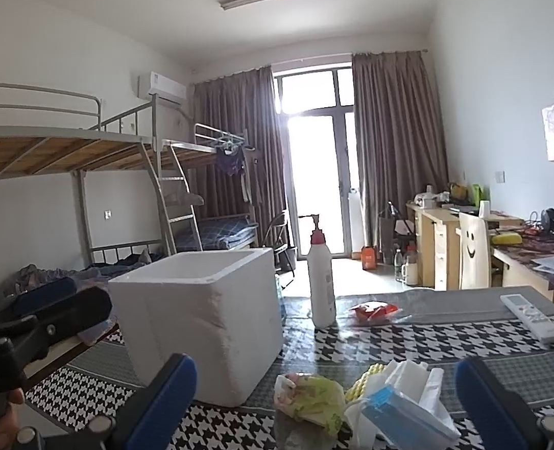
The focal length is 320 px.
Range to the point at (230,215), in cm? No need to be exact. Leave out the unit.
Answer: 434
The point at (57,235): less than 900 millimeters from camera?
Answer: no
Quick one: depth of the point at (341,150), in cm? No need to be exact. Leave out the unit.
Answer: 404
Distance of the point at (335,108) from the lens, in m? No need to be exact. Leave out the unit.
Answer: 4.00
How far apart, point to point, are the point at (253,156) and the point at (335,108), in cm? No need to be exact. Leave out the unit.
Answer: 128
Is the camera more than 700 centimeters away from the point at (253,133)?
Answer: no
